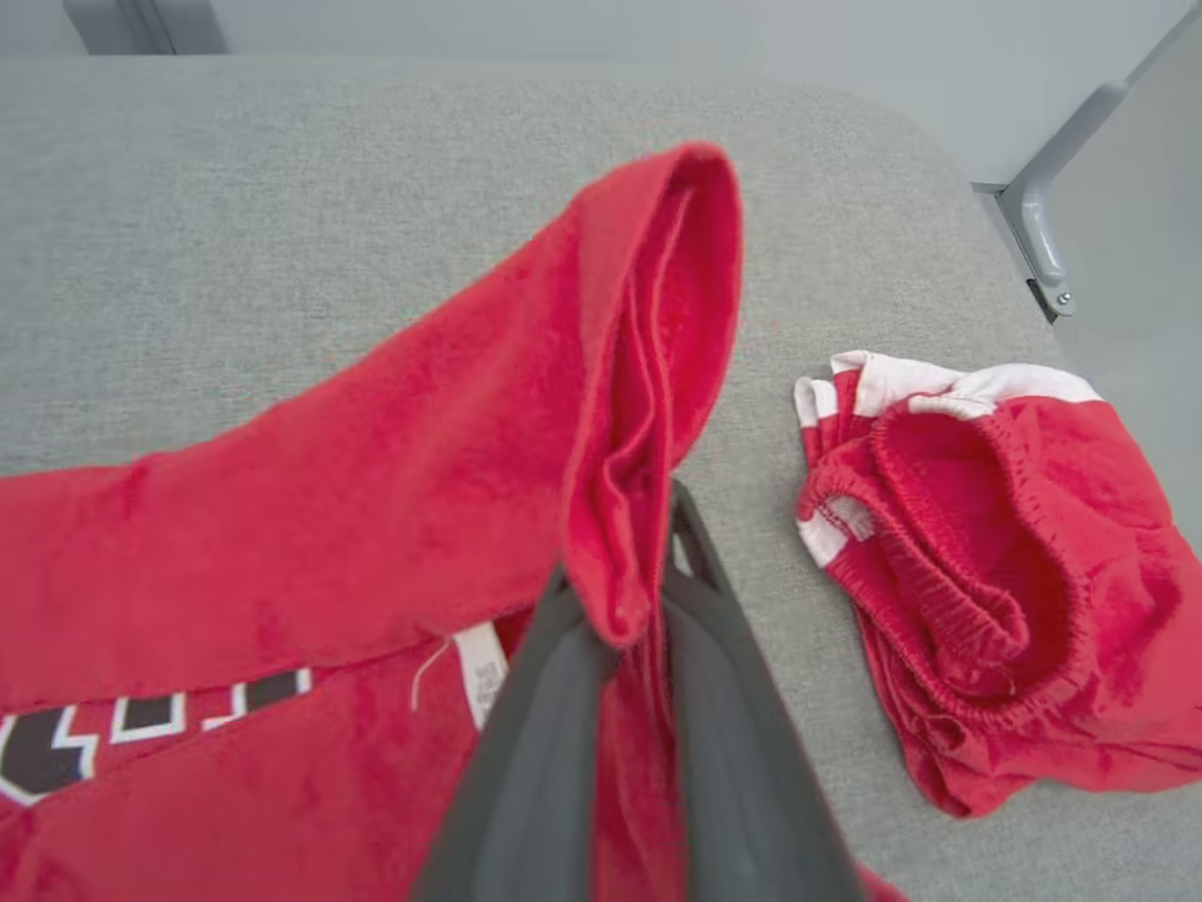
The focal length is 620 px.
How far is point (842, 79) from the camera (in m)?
0.635
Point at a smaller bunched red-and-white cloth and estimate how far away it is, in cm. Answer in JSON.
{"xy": [1013, 575], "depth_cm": 19.4}
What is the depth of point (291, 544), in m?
0.166
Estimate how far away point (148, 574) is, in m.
0.165
